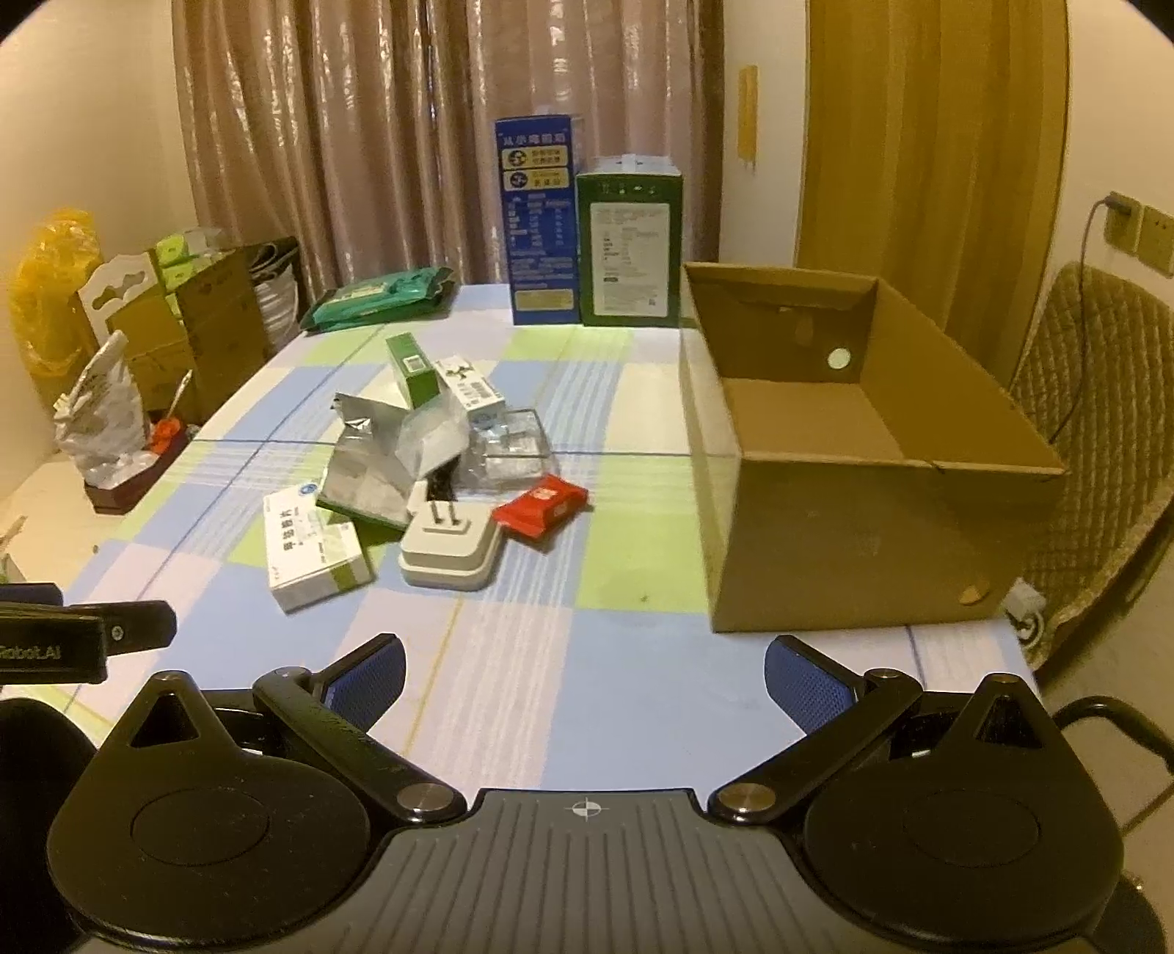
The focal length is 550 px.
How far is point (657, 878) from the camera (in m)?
0.045
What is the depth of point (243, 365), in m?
1.290
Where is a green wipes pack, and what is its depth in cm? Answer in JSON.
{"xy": [382, 298], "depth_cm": 72.1}
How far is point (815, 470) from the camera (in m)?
0.243
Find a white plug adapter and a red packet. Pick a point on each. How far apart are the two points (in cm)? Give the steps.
White plug adapter: pixel (450, 547), depth ≈ 35.6 cm
Red packet: pixel (541, 507), depth ≈ 39.3 cm
Difference in the image plane ≈ 6.4 cm
Depth difference = 39.3 - 35.6 = 3.7 cm
Straight-line distance = sqrt(difference in the image plane^2 + depth difference^2) = sqrt(6.4^2 + 3.7^2) = 7.4 cm
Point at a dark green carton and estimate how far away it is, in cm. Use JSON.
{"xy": [629, 246], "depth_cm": 61.3}
